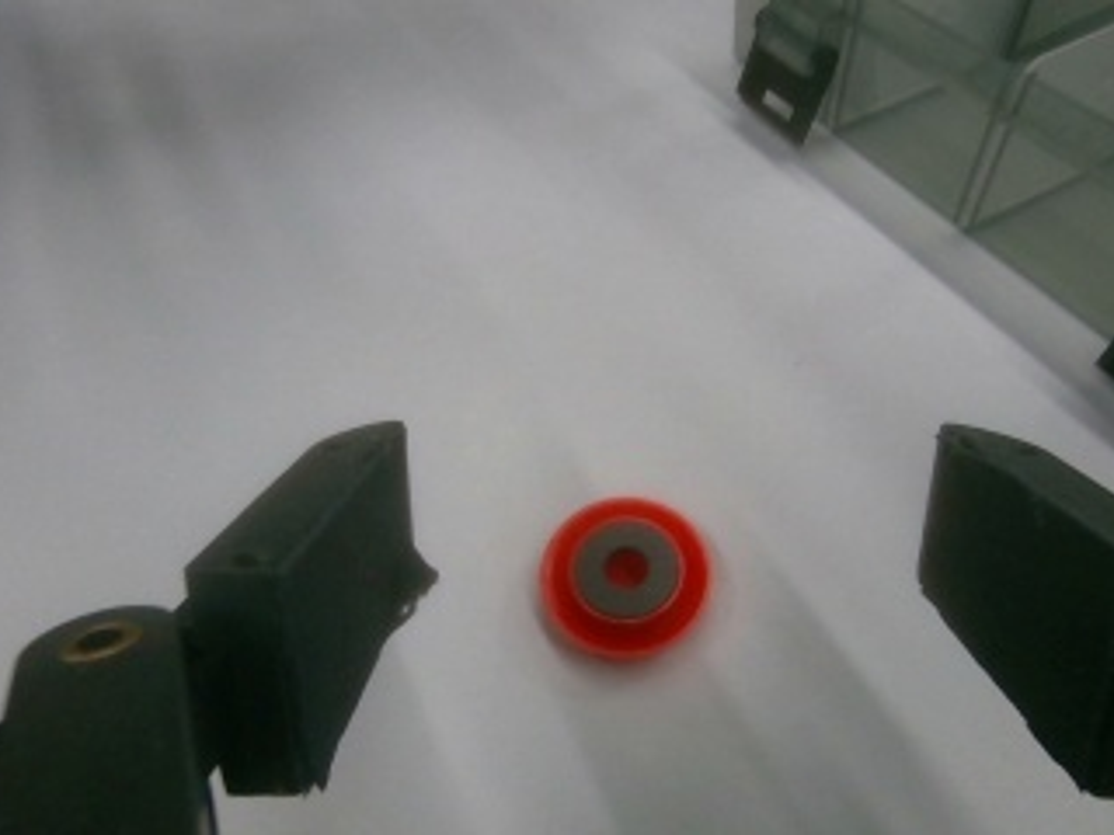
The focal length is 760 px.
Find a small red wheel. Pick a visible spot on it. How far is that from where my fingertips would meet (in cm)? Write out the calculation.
Where the fingertips would meet: at (661, 462), depth ~ 11.2 cm
Small red wheel: at (624, 565), depth ~ 13.0 cm
Ahead = object depth - fingertip depth = 13.0 - 11.2 = 1.8 cm
Right of the fingertips ~ -0.5 cm
Down from the fingertips ~ 1.9 cm
Straight-line distance = sqrt(ahead**2 + right**2 + down**2) = sqrt(1.8**2 + (-0.5)**2 + 1.9**2) = 2.7 cm
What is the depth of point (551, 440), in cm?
15.4
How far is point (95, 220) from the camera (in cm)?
20.5
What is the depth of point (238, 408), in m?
0.164
